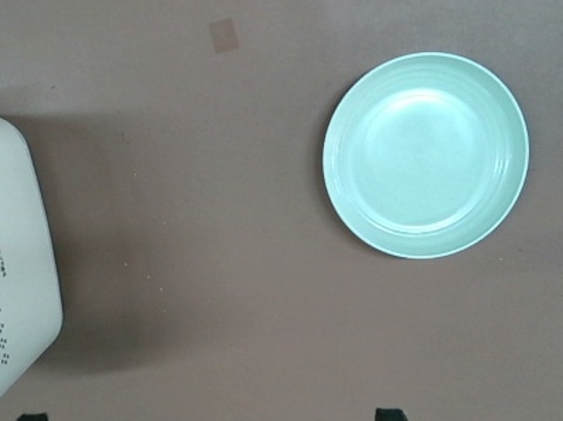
1. Is the green plate at (426, 140) skinnier than 10 cm? (Y/N)
N.
2. For the green plate at (426, 140) to end up horizontally centred in the image, which way sideways does it need to move?
Left.
